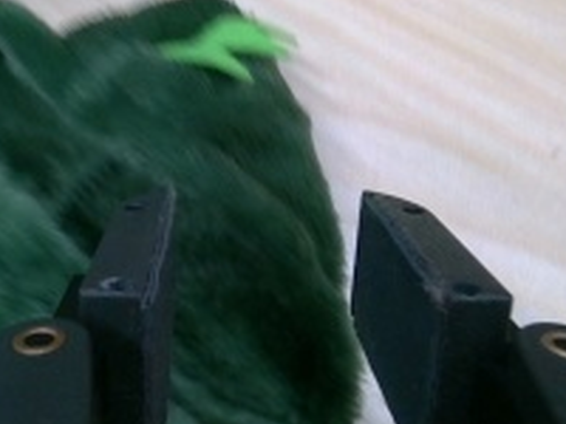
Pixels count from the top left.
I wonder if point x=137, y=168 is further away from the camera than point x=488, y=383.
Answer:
Yes.
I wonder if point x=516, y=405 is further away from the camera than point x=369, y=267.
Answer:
No.
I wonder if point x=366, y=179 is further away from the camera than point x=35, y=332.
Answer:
Yes.
